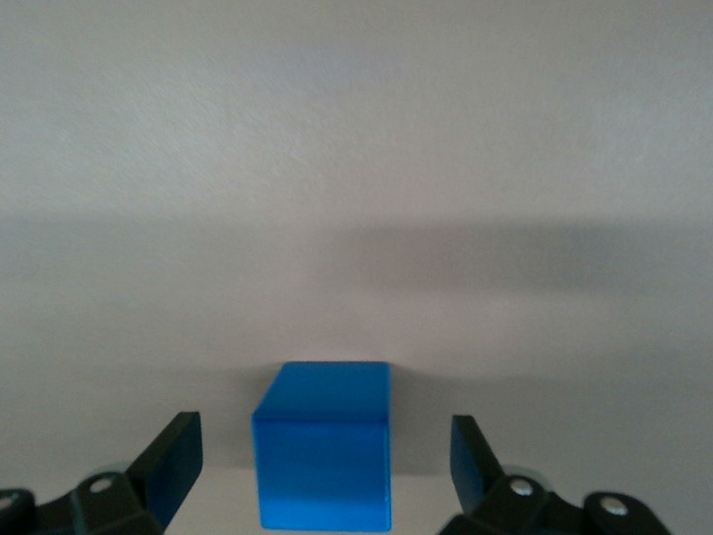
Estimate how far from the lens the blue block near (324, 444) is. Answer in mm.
146 millimetres
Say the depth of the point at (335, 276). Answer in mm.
189 millimetres
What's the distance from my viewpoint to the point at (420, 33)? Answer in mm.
169 millimetres
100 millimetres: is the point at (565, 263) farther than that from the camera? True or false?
True
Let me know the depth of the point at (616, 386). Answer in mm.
191 millimetres
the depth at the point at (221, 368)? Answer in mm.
201 millimetres
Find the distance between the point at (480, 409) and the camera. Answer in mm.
197 millimetres
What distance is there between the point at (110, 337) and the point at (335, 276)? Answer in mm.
111 millimetres
